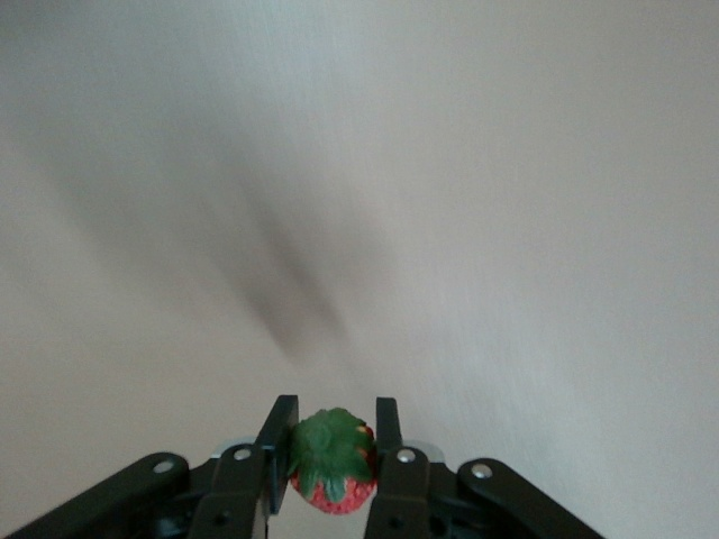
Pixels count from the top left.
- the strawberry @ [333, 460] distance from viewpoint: 125 millimeters
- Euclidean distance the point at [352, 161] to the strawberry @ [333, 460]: 136 millimeters
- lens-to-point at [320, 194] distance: 210 millimeters
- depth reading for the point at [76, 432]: 226 millimeters
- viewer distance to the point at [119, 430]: 226 millimeters
